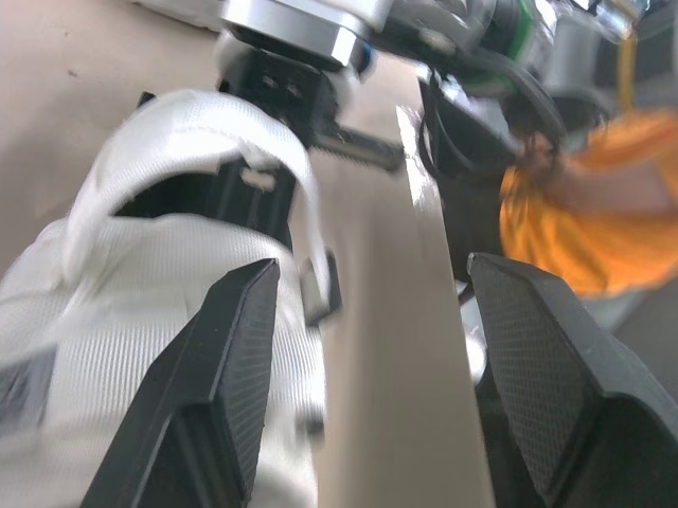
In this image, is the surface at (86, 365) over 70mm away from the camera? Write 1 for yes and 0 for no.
1
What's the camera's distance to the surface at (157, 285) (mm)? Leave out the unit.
117
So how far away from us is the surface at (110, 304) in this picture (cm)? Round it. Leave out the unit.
11
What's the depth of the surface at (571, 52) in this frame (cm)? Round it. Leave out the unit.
27
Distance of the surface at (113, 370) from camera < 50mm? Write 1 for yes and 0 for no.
0
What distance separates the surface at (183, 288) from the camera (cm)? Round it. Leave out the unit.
12
